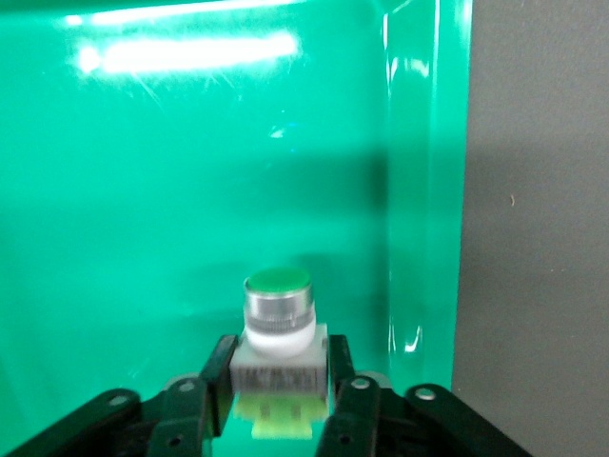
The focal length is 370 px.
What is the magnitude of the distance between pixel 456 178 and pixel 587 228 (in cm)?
9.2

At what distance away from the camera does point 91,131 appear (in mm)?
166

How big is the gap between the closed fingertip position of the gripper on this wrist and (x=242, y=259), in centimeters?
5.8

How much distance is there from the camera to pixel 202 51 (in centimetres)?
15.6

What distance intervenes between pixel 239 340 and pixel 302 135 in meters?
0.094

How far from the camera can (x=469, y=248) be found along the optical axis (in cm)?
18.5

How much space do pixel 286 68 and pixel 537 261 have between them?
0.156 meters

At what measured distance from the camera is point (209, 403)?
4.79 inches

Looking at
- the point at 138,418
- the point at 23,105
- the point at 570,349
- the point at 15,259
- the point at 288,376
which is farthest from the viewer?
the point at 570,349

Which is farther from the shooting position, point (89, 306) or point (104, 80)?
point (89, 306)

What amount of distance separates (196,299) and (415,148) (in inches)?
5.14

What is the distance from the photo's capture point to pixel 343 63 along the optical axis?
0.157 metres

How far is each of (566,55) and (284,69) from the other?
0.400 ft

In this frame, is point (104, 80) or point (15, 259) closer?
point (104, 80)

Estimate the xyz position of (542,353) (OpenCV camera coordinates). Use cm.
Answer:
(13.3, 6.8, 20.6)

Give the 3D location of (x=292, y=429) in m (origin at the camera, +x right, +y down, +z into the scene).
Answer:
(-0.006, 0.077, 0.144)

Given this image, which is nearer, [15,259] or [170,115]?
[170,115]

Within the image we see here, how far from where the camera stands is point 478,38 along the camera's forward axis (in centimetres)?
15.5

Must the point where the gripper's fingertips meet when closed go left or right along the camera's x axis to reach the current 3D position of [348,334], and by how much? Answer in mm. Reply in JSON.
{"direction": "right", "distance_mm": 33}

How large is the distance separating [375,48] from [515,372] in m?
0.190

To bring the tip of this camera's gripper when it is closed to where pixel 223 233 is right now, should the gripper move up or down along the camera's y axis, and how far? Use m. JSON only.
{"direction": "up", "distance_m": 0.062}

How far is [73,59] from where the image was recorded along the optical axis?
156 millimetres

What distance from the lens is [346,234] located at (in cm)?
18.2

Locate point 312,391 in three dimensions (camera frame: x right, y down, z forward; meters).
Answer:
(0.002, 0.061, 0.142)

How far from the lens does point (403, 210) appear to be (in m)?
0.164

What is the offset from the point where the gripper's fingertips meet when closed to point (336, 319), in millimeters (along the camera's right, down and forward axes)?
(26, -16, 32)

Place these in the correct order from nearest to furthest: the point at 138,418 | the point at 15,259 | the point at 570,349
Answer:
the point at 138,418, the point at 15,259, the point at 570,349
